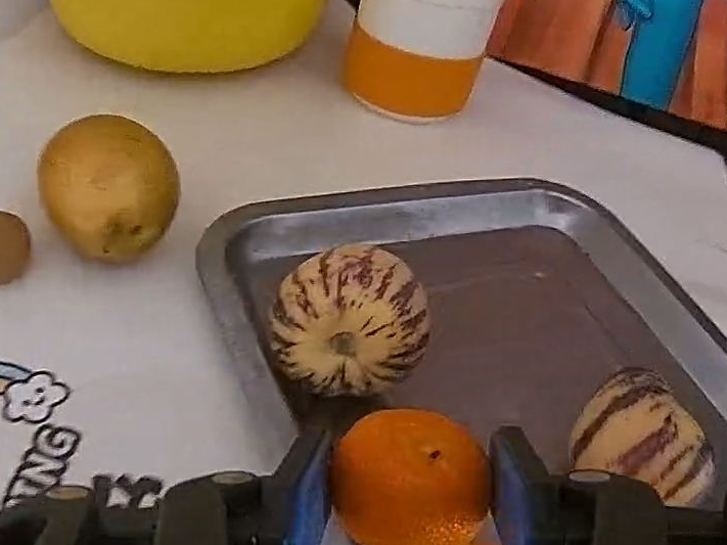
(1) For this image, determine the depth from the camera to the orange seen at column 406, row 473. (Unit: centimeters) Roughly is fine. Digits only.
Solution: 13
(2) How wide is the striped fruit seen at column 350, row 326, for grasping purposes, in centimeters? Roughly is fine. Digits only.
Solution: 5
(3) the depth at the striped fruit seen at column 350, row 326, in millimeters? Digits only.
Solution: 229
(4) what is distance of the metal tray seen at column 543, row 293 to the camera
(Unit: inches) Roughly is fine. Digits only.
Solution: 13
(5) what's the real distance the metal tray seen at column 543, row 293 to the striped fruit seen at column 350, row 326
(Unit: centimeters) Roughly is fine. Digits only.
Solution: 12
